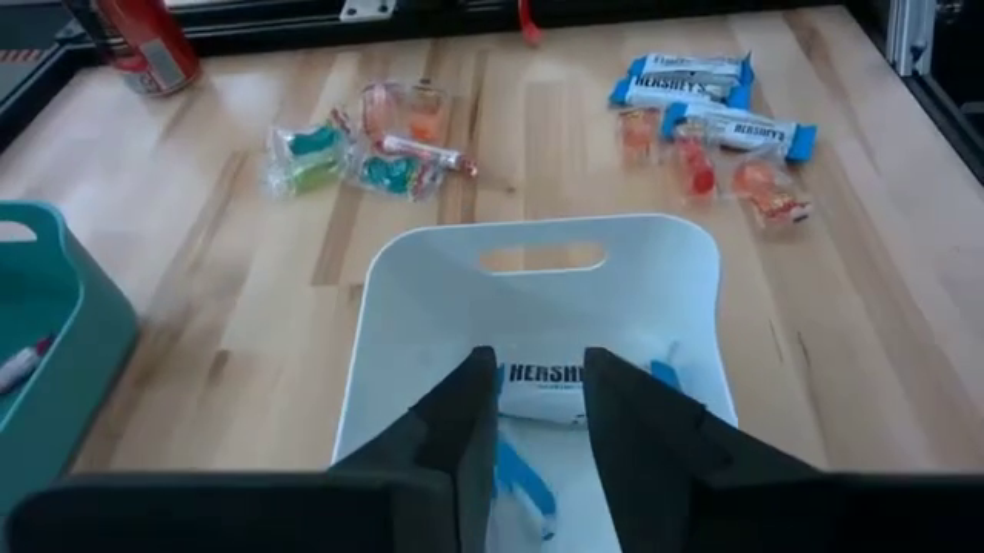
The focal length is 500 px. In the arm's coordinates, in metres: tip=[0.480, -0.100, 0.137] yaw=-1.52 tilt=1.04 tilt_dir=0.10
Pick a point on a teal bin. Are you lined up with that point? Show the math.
Teal bin: at (39, 309)
Spot straight below the gripper: (545, 516)
Offset right in the picture ≈ -0.304 m
Offset up in the picture ≈ 0.124 m
Picture right, in the arm's axes = (cos(yaw), sin(yaw)) = (cos(-1.52), sin(-1.52)) = (0.051, -0.999)
Picture up, in the arm's axes = (-sin(yaw), cos(yaw)) = (0.999, 0.051)
Move = offset right · picture right + offset up · picture up = -0.304 · (0.051, -0.999) + 0.124 · (0.999, 0.051) = (0.108, 0.310) m
Goal = tip + move = (0.480, -0.100) + (0.108, 0.310) = (0.588, 0.210) m
Length of the move = √(0.108² + 0.310²) = 0.328 m
Lined up (within 0.02 m)? 0.328 ≥ 0.02, so no
